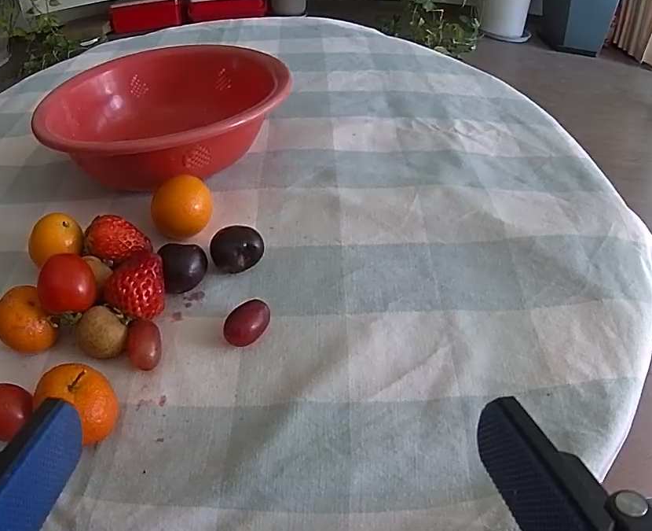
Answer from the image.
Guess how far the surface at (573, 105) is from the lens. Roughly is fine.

1.54 m

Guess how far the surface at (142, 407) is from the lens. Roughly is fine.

0.21 m

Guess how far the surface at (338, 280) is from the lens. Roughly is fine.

0.27 m

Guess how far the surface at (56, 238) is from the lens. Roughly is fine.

0.25 m

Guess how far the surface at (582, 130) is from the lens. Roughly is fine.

1.42 m

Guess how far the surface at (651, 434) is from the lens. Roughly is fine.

0.71 m

